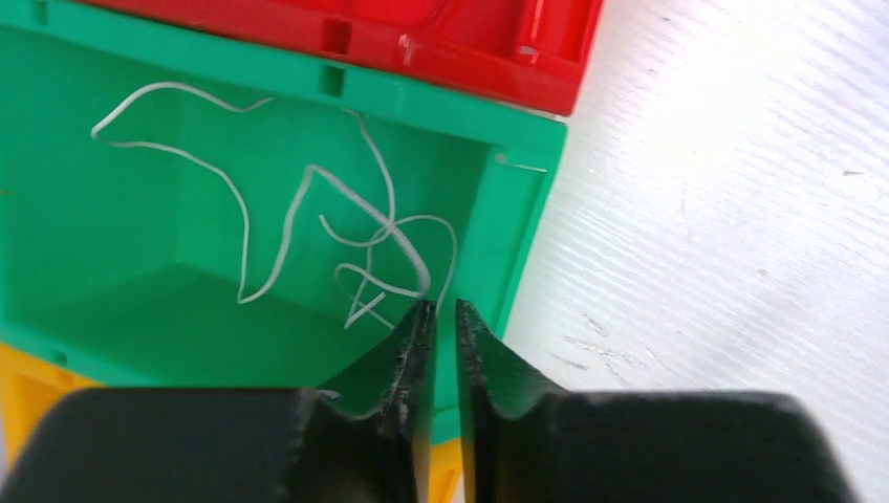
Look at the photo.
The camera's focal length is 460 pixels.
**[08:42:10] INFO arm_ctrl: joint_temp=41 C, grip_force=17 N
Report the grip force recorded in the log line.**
17 N

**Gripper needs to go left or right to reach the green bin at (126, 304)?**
Left

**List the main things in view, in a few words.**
coloured plastic bins, white string, black gripper, pale tabletop

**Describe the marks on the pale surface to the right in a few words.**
small dark scuffs and specks

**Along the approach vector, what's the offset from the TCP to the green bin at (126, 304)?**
2.3 cm

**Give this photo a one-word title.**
String

